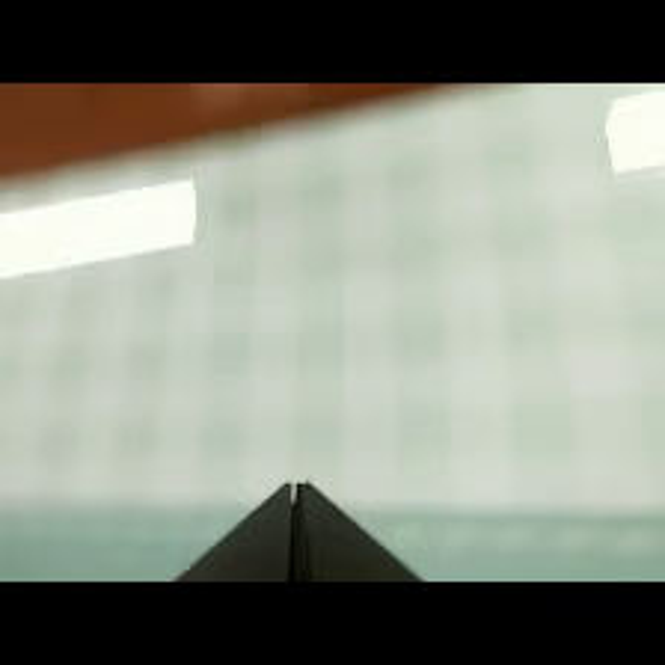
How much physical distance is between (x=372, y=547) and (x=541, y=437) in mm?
342

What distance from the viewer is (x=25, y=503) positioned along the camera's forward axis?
0.608 meters

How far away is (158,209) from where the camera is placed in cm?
66.0

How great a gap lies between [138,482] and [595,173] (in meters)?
0.430

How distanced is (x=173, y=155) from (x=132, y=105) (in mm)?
74

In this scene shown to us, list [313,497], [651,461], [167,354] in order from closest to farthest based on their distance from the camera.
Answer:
1. [313,497]
2. [651,461]
3. [167,354]

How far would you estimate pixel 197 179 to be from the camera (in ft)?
2.142

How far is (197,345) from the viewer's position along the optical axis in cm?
58.9

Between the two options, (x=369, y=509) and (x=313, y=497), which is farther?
(x=369, y=509)

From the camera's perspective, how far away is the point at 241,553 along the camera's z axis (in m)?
0.143

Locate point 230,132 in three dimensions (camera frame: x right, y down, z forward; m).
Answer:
(-0.055, -0.221, 0.633)

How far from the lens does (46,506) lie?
1.961 ft

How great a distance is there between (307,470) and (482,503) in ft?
0.423

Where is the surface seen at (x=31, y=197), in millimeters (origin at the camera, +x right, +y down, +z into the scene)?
(-271, -181, 716)

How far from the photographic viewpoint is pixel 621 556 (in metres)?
0.414

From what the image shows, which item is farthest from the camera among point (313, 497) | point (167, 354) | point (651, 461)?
point (167, 354)

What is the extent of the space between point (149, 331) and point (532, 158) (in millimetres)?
350

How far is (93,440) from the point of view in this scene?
598 millimetres

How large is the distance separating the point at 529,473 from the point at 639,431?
0.072 meters

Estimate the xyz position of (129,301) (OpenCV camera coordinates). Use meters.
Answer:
(-0.148, -0.063, 0.633)

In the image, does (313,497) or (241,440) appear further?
(241,440)

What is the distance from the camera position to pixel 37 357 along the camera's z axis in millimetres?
653
